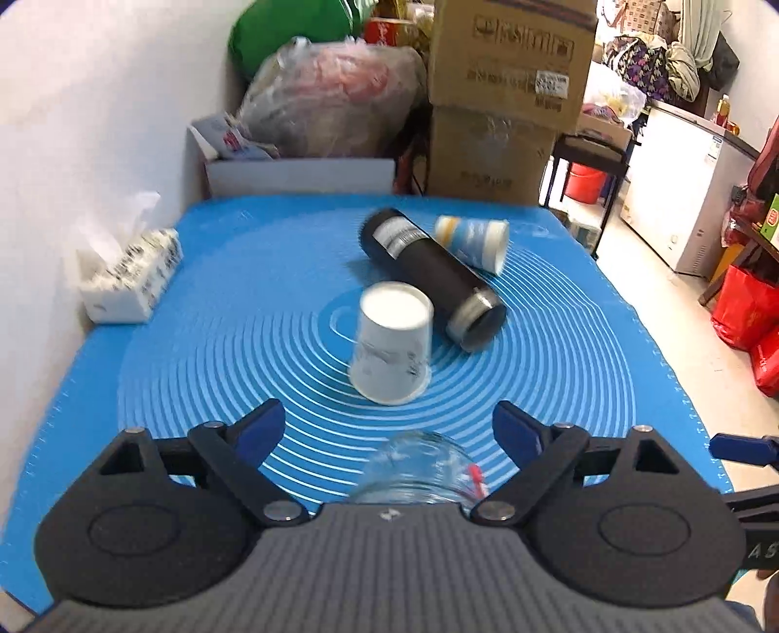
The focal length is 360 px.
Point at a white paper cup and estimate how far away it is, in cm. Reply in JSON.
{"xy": [390, 361], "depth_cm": 26.5}
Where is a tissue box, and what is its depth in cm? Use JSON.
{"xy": [122, 293], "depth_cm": 30.9}
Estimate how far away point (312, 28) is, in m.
0.548
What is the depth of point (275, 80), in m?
0.584
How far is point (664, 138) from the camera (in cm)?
142.3
